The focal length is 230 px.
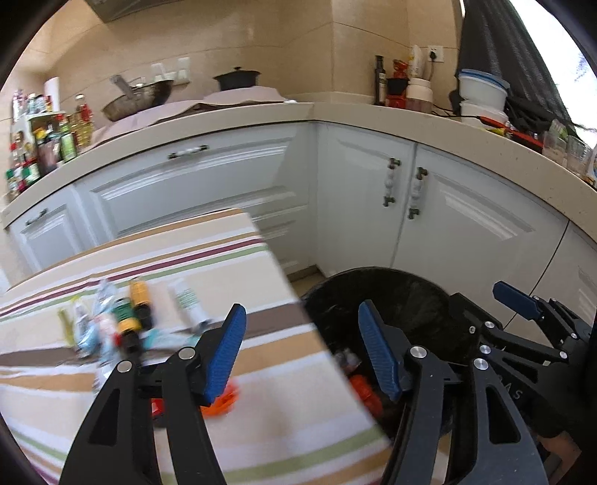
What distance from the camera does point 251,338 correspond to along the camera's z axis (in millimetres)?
189

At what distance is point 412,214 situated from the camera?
45.0 centimetres

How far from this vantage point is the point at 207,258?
0.283 meters

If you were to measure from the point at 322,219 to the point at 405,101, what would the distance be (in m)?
0.608

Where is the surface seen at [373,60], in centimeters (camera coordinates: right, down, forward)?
(29.5, -78.1, 66.5)

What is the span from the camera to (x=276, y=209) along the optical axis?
2.658ft

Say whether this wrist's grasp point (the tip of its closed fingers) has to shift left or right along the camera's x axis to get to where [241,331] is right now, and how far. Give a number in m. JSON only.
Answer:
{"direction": "left", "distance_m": 0.031}

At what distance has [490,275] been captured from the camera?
32.0 cm

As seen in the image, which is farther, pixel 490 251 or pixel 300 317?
pixel 490 251

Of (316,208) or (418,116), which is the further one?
(316,208)

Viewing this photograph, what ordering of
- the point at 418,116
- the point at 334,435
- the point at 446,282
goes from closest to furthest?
the point at 334,435 → the point at 418,116 → the point at 446,282

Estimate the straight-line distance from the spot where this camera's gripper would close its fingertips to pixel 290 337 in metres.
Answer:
0.073

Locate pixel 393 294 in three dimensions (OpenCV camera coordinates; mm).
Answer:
(157, 76, 366)

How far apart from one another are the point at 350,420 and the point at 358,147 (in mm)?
597

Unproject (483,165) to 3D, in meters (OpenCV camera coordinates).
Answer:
(0.290, -0.135, 0.262)

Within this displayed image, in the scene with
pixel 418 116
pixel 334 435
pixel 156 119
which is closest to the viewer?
pixel 334 435

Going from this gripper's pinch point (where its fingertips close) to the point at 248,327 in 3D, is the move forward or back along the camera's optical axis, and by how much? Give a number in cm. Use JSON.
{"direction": "forward", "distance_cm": 6.8}

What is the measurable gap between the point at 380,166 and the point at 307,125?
31.1cm

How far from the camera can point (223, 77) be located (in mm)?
676

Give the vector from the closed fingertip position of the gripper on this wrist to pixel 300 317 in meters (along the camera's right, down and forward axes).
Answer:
(0.000, 0.028, 0.078)

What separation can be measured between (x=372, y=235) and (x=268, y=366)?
531 millimetres

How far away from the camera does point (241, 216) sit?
0.375m

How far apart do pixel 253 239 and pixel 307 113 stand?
537 mm

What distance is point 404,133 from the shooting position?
0.388 meters

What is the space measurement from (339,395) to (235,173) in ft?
2.187

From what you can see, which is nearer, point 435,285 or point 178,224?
point 435,285

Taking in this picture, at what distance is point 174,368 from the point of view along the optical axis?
6.6cm
